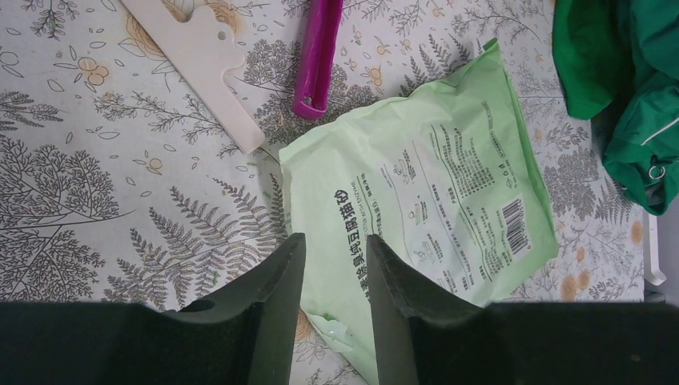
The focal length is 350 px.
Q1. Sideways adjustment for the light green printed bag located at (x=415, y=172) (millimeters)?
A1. That's 72 millimeters to the right.

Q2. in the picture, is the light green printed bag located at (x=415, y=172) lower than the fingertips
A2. No.

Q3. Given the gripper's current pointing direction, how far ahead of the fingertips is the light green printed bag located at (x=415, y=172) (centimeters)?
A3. Around 14.4 centimeters forward.

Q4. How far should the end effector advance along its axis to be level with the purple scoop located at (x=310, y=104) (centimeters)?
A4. 14.9 centimeters forward.

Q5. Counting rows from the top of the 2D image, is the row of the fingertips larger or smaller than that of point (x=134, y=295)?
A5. The row number is smaller for the fingertips.

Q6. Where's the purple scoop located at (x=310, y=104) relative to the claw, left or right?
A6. left

